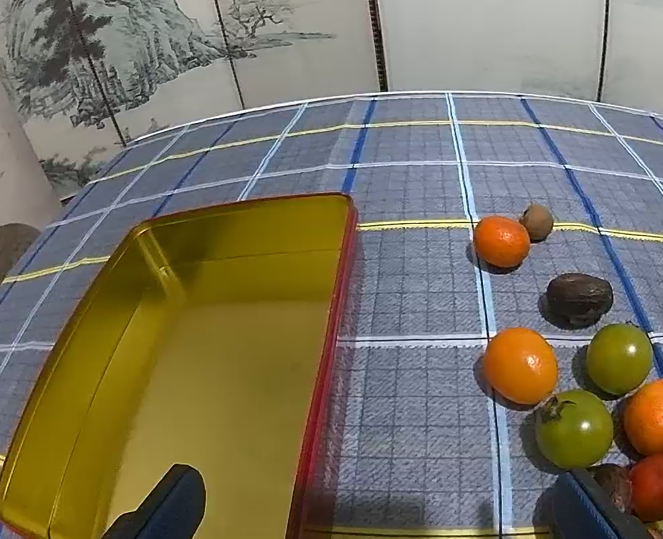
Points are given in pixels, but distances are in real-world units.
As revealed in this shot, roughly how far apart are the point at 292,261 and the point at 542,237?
18.0 cm

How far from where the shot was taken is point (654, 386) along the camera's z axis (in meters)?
0.14

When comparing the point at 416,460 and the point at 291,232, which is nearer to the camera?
the point at 416,460

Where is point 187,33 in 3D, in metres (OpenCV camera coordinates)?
(-0.436, -0.715, 1.033)

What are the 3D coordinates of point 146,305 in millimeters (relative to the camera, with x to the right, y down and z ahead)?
(-144, 23, 298)

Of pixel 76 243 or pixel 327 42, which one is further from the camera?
pixel 327 42

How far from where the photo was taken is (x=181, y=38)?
104.7cm

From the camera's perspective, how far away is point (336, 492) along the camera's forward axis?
0.17m

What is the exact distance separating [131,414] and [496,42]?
0.91m

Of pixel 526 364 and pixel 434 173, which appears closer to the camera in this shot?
pixel 526 364

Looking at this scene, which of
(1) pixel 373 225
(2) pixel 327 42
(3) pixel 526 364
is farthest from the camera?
(2) pixel 327 42

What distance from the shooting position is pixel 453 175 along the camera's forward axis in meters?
0.36

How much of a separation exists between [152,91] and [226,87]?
0.27 meters

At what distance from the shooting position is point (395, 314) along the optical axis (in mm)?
244

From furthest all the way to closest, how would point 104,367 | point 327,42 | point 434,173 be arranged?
point 327,42 → point 434,173 → point 104,367

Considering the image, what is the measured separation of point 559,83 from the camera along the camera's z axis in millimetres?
762

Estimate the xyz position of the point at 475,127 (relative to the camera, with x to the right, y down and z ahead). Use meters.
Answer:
(0.160, -0.170, 0.439)

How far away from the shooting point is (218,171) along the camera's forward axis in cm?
46.1

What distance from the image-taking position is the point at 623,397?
6.64 inches

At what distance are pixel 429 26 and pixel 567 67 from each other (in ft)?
1.03

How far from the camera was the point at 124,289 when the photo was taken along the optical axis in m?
0.28

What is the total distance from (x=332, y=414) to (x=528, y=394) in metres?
0.09

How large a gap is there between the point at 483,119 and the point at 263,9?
2.492 feet
